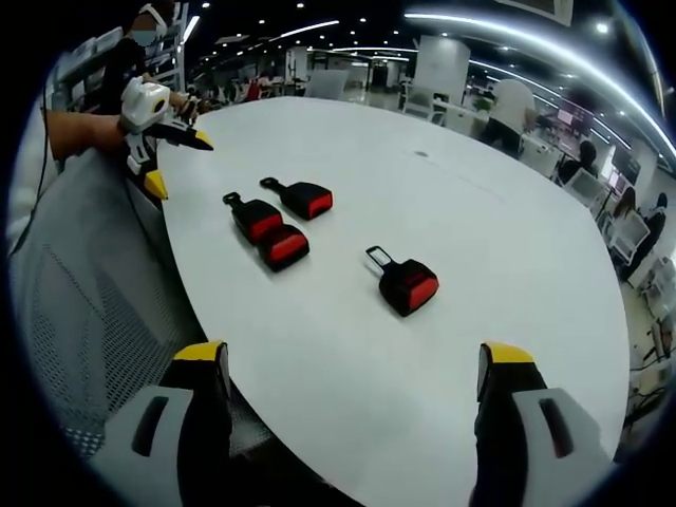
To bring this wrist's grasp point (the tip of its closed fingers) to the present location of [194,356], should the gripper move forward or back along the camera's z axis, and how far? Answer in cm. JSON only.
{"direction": "back", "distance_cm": 4.7}

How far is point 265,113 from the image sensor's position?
93.5 cm

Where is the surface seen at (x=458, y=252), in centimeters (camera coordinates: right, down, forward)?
(17.2, -0.1, 30.6)

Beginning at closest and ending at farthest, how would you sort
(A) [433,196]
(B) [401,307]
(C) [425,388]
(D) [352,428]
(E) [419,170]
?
(D) [352,428] → (C) [425,388] → (B) [401,307] → (A) [433,196] → (E) [419,170]

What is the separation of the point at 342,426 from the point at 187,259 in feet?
0.89

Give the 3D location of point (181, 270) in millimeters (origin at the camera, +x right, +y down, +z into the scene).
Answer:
(-213, 23, 236)

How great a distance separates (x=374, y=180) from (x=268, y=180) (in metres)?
0.22

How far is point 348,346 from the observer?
0.635 feet

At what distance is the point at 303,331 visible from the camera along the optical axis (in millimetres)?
202

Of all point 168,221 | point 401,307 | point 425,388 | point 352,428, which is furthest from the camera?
point 168,221

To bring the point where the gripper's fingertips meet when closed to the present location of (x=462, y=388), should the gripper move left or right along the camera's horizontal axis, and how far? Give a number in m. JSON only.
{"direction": "right", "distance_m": 0.108}

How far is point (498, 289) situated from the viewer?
25.7 centimetres

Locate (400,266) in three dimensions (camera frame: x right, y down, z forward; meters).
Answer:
(0.062, 0.015, 0.241)

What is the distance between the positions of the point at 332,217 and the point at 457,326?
9.27 inches

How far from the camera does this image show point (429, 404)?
0.504ft

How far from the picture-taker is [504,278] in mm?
274

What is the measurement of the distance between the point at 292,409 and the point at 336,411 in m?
0.04

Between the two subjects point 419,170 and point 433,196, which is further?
point 419,170

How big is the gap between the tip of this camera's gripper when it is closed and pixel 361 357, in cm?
7.0

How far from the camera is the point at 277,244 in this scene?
241 millimetres

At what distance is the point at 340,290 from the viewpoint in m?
0.24

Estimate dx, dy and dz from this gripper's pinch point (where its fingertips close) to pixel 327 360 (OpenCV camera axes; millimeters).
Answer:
(-18, 33, 57)

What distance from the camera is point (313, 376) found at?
0.557ft

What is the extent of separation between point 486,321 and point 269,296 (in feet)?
0.82

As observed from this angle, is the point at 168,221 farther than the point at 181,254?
Yes

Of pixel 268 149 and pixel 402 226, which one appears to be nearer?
pixel 402 226

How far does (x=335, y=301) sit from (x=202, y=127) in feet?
3.77
